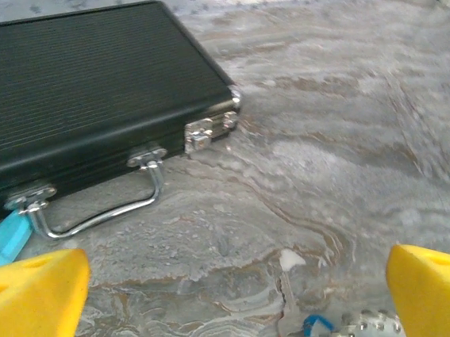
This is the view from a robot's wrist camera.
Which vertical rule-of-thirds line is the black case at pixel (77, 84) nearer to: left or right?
left

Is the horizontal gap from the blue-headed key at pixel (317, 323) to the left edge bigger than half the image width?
yes

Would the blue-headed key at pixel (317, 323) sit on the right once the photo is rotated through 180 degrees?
no

